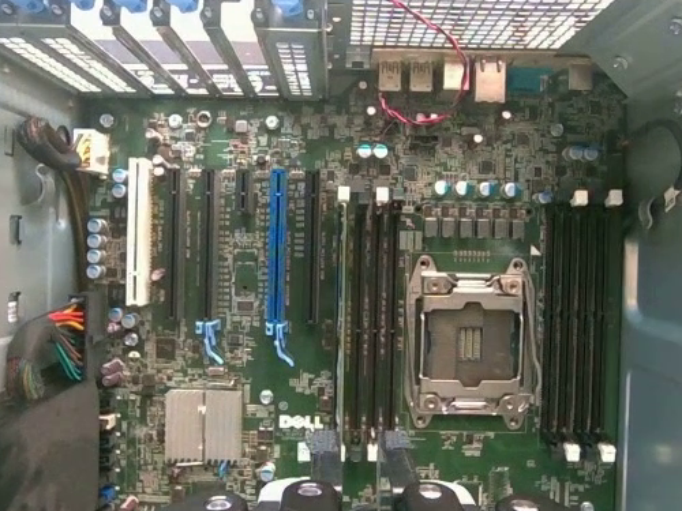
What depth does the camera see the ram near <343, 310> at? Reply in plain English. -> I'd say 307 mm.
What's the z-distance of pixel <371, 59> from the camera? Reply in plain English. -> About 301 mm.
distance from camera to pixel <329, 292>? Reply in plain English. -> 326 mm.
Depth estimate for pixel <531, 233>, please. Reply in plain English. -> Roughly 326 mm from the viewpoint.
